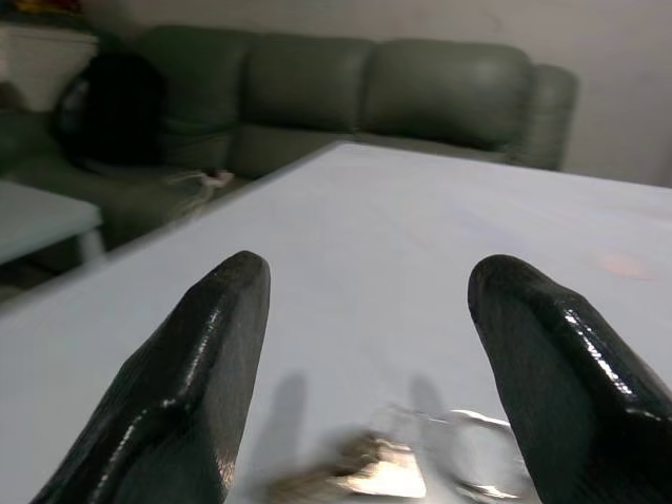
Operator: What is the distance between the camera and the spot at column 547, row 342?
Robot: about 69 mm
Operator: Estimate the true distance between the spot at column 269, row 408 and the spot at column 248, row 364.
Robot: about 128 mm
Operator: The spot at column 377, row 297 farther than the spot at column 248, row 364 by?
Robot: about 219 mm
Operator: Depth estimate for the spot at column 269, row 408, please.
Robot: about 199 mm
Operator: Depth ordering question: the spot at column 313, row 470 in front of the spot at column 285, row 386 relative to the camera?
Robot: yes
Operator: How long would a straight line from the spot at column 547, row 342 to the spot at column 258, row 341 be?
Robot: about 57 mm
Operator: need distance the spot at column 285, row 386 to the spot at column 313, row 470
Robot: about 53 mm
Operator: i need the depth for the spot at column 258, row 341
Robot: about 94 mm
